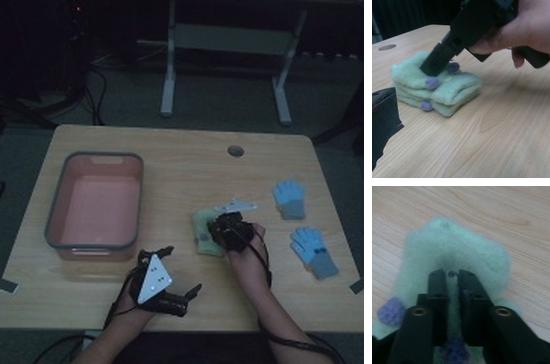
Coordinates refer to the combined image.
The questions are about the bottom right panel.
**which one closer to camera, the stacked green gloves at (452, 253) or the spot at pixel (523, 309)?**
The stacked green gloves at (452, 253)

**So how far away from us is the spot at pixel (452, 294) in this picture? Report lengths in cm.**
9.5 cm

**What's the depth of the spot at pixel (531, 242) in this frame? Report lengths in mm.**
183 mm

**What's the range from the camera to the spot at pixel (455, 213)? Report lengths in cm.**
18.8 cm

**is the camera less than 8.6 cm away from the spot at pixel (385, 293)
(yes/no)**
No

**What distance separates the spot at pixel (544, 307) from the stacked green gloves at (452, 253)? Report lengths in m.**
0.098 m

